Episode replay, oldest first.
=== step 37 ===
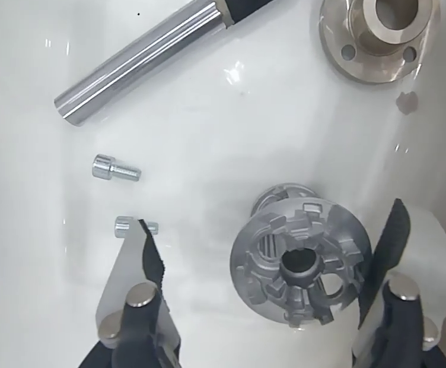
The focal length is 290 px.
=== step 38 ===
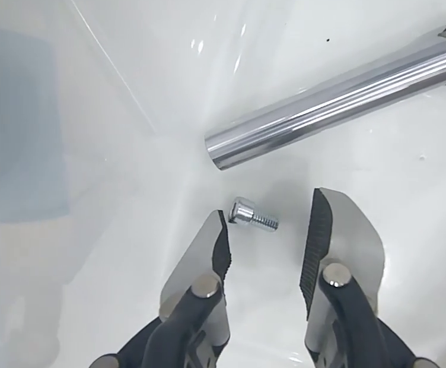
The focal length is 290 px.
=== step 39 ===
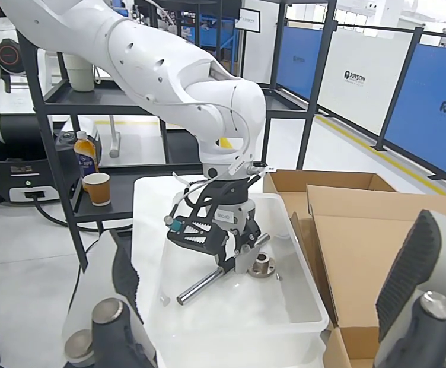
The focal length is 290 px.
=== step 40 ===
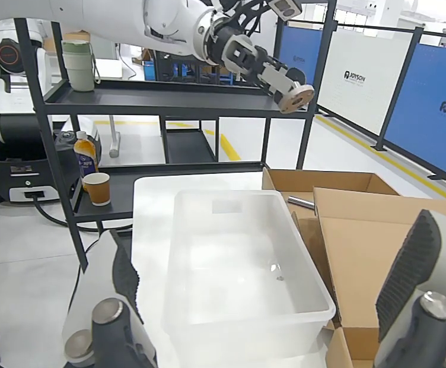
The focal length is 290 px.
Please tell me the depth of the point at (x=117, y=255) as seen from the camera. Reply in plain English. It's about 102 millimetres away.
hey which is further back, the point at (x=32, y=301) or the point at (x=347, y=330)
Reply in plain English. The point at (x=32, y=301) lies farther out.
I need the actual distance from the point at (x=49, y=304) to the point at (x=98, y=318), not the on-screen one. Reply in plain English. That's roughly 1392 millimetres.
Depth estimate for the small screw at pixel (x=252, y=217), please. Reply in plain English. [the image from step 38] Roughly 148 millimetres from the viewpoint.
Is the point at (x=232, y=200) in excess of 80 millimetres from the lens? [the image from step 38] yep
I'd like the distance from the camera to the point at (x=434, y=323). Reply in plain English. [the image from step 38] Depth: 149 millimetres.
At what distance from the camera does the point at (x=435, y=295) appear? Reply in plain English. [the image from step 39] About 64 millimetres.
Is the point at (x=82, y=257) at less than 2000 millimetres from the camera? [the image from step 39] yep
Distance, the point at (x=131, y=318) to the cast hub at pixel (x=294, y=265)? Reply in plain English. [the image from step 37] Close to 56 millimetres.
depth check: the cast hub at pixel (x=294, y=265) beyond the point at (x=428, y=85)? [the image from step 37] nope
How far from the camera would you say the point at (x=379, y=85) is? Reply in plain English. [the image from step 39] 2735 millimetres or so.
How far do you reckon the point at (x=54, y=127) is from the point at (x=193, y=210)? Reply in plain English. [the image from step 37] Straight line: 93 millimetres.
